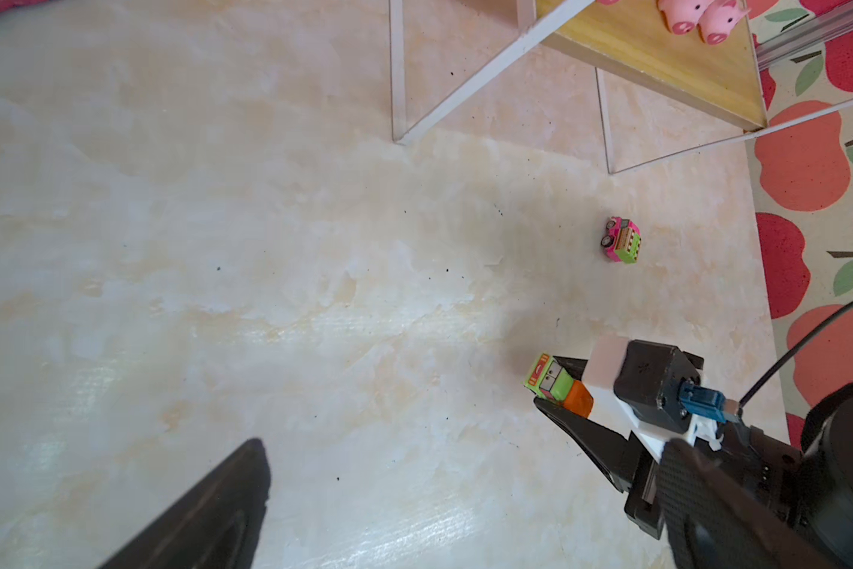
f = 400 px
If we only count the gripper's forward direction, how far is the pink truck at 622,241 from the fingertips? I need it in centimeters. approx. 32.2 centimeters
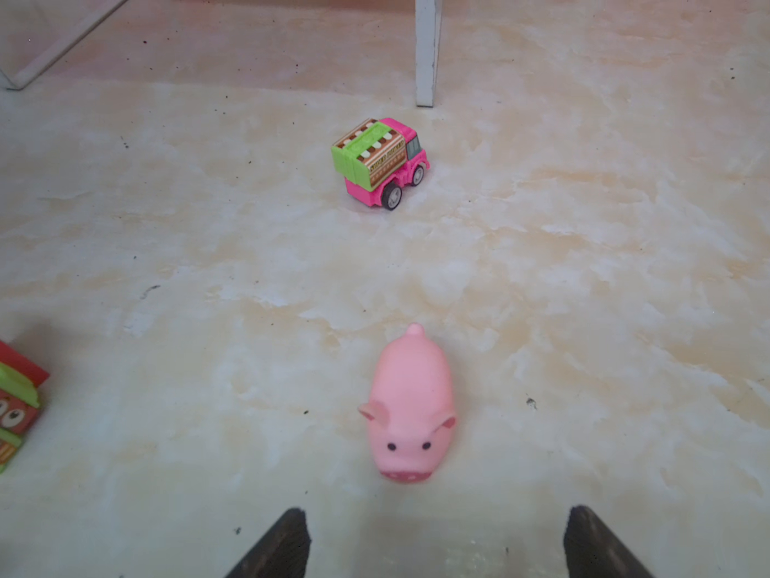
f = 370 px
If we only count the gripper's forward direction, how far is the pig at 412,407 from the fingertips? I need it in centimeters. approx. 3.6 centimeters
